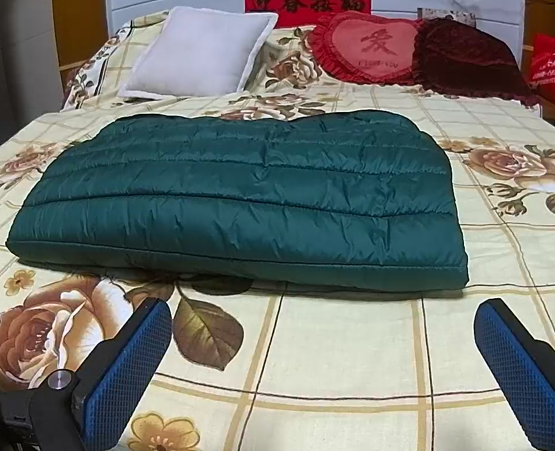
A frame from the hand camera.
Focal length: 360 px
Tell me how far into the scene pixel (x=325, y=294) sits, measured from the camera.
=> ~27.4 cm
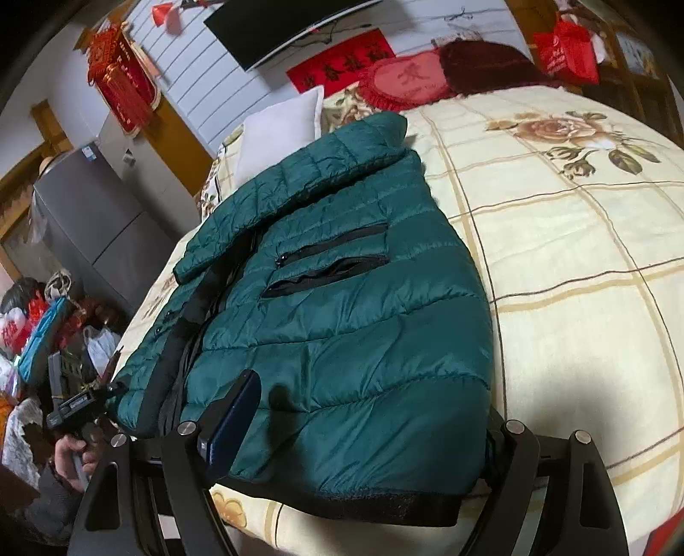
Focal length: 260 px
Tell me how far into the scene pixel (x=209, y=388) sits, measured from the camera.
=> ~16.4 cm
